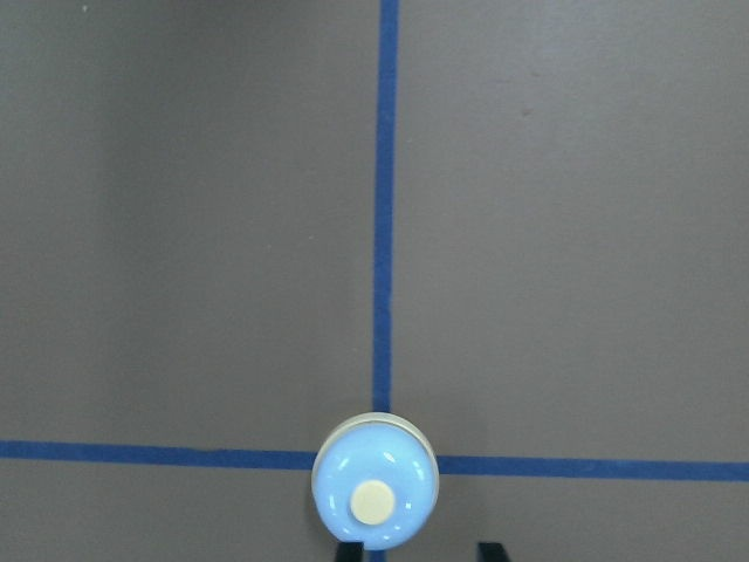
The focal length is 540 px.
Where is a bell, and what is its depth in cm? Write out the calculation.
Location: (375, 482)
Opposite edges: (313, 481), (438, 481)
Size in the image = 438 − 313 = 125 px
Actual size ≈ 6.0 cm
Depth = focal length × actual size / size in the image = 540 × 6.0 / 125 = 25.9 cm
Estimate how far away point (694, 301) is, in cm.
27.6
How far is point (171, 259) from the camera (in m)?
0.292
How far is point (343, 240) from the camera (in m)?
0.287
